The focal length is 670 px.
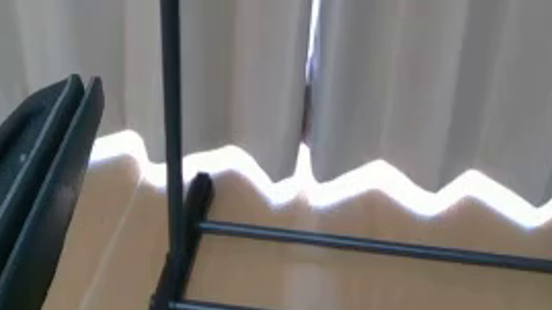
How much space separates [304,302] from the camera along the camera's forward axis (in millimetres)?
985

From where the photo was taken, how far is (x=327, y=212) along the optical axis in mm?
1141

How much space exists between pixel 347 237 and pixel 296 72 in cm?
27.6

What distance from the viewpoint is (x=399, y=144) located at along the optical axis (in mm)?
1148

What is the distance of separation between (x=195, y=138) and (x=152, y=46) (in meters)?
0.20

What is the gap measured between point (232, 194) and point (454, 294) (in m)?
0.41

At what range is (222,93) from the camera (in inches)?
45.46

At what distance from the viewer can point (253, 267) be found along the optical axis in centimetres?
103.2

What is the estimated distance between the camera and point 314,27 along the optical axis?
1029mm

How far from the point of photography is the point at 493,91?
3.465ft

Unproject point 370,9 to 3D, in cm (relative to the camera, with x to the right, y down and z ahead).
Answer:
(14.3, -22.4, 100.6)

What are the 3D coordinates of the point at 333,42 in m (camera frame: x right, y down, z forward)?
(0.088, -0.177, 1.026)

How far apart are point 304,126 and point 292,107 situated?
0.201ft

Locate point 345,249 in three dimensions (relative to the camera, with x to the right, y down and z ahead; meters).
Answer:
(0.110, 0.149, 1.068)

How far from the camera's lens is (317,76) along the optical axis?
107.2 cm

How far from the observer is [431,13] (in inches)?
38.93

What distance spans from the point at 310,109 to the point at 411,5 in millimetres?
241

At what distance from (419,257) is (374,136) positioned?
8.85 inches
